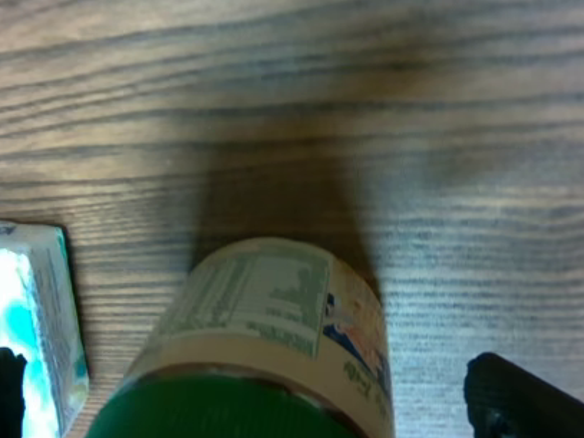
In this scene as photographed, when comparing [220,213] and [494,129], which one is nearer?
[494,129]

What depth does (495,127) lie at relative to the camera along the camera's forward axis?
0.397 ft

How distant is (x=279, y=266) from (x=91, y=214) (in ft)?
0.23

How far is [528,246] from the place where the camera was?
0.13 m

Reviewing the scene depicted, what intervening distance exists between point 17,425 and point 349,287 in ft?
0.28

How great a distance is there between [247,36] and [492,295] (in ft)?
0.33

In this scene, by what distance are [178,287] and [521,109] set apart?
0.374 feet

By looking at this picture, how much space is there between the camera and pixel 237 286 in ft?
0.38

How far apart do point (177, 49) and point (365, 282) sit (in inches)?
3.43

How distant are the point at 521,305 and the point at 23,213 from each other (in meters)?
0.16

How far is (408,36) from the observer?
0.12m

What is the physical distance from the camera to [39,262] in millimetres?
139

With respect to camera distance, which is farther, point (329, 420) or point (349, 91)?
point (349, 91)

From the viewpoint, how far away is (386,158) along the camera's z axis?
0.13 meters

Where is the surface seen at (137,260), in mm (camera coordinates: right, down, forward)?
(-52, 14, 153)

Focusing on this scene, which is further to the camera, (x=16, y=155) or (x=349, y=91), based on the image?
(x=16, y=155)

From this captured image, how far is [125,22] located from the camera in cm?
12.2

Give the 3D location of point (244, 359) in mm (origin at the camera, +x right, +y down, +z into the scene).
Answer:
(-9, 27, 90)

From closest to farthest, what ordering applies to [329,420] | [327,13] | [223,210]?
[329,420] → [327,13] → [223,210]

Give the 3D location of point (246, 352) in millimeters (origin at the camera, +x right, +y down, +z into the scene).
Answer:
(-9, 26, 92)

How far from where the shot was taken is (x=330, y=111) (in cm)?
12.5

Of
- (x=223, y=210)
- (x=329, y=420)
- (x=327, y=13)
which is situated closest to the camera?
(x=329, y=420)

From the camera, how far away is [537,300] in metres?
0.14
